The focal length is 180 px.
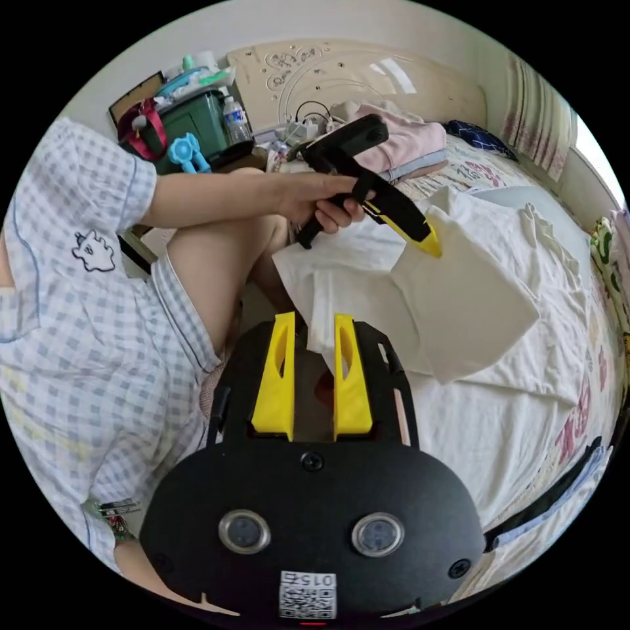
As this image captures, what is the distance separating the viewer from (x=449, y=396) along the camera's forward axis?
0.796ft

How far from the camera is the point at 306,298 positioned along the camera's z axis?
35.9 cm

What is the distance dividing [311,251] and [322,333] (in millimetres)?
194

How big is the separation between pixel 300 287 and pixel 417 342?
24.3 centimetres

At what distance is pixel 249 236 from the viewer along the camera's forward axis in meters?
0.483

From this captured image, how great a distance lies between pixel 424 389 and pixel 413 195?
0.633 metres

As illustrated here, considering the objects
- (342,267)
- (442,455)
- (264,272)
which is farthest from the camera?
(264,272)

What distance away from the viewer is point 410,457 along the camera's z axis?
0.143ft

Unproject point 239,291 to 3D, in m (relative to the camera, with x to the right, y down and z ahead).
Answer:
(-0.245, -0.093, 0.566)

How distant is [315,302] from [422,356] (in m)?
0.211

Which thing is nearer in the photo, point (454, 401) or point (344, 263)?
point (454, 401)

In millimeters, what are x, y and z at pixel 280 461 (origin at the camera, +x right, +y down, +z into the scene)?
(-10, 42, 45)

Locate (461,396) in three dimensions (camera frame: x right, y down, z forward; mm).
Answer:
(248, 130, 237)

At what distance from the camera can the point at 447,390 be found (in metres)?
0.247

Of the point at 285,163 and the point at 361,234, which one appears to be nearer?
the point at 361,234

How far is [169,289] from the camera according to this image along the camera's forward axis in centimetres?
40.6

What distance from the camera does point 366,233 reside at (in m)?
0.401

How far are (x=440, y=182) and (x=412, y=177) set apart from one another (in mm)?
141

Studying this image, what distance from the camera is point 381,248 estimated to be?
37.6 centimetres

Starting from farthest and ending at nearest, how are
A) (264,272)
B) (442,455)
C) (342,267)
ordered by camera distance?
(264,272) > (342,267) > (442,455)

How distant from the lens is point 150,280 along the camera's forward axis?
0.393 metres

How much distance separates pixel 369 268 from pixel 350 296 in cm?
7.9
